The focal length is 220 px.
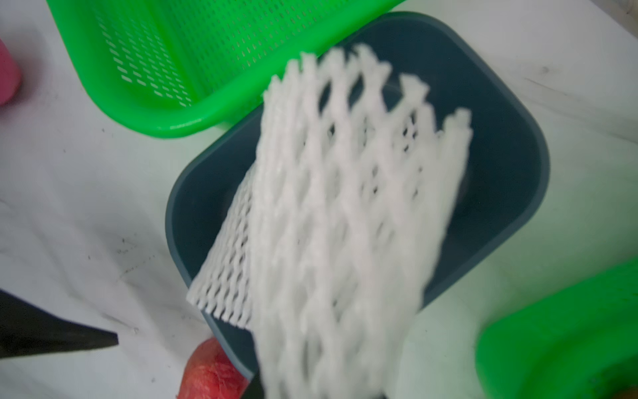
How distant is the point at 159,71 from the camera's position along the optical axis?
17.5 centimetres

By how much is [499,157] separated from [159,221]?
12.02 inches

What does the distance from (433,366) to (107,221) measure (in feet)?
1.10

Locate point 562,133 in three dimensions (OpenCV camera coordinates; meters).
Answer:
(0.226, -0.049, 0.201)

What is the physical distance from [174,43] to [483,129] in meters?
0.29

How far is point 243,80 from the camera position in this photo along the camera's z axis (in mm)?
128

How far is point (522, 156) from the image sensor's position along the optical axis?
153mm

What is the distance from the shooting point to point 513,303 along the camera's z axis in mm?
188

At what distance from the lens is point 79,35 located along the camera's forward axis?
0.14 metres

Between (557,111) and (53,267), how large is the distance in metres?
0.51

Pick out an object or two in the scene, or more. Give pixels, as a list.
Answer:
- foam net (344, 206)

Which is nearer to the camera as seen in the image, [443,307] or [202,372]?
[202,372]

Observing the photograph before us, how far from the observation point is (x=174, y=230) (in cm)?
15.5

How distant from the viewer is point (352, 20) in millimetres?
125

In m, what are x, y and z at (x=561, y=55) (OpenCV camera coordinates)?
(0.234, -0.119, 0.209)

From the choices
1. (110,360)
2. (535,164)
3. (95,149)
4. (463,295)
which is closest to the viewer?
(535,164)

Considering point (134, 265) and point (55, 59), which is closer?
point (134, 265)

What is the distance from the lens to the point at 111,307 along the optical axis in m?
0.22
